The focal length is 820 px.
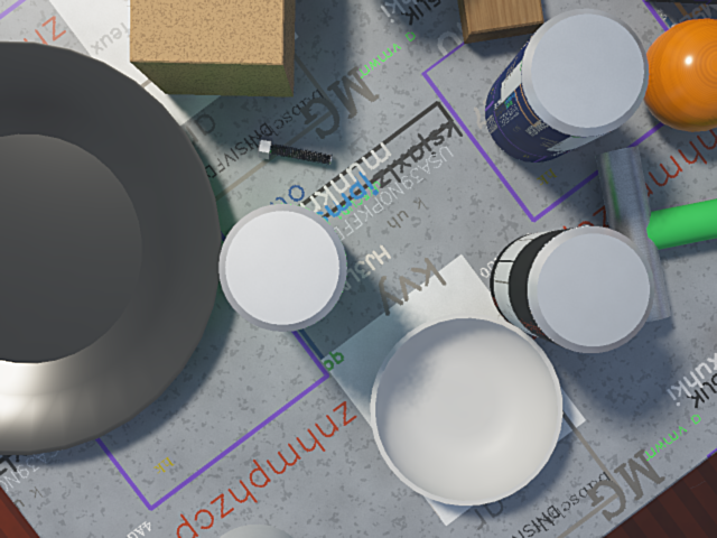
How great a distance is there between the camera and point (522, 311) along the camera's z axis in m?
0.45

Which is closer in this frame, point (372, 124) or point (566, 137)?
point (566, 137)

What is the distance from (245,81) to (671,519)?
1.12 meters

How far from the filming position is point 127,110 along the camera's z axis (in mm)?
521

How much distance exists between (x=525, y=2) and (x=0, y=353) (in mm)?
405

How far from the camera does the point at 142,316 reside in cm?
53.3

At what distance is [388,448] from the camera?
0.52 meters

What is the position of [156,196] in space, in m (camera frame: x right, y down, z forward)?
(-0.130, -0.047, 0.530)

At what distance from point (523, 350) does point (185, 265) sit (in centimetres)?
22.2

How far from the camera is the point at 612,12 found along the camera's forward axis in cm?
54.2

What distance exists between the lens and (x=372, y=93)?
541 mm

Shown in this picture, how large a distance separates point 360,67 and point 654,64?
0.602 ft

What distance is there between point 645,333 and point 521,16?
222 mm

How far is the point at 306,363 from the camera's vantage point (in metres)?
0.54

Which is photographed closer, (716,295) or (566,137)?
(566,137)

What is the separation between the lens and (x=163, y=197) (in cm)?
52.9

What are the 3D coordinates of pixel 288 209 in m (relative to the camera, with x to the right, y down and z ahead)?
(-0.036, -0.031, 0.421)

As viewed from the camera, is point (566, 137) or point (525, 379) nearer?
point (566, 137)

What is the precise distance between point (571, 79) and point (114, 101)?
0.28 m

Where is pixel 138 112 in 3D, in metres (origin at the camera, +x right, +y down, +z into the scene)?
(-0.139, -0.099, 0.519)

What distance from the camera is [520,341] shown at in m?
0.52
